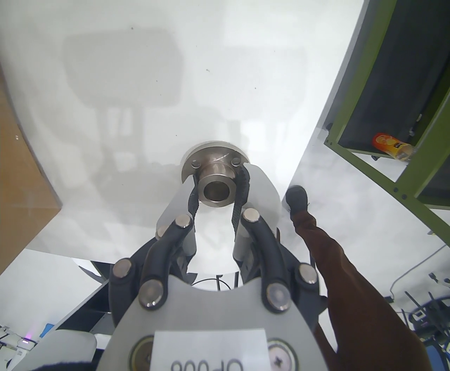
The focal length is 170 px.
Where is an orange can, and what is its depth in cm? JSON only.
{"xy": [391, 144], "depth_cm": 59.2}
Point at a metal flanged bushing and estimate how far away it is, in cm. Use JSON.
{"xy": [214, 165], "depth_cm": 12.0}
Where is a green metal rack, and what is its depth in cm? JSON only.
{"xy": [387, 104], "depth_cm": 56.9}
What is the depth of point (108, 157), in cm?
13.6
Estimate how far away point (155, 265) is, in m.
0.07
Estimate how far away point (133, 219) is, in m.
0.17
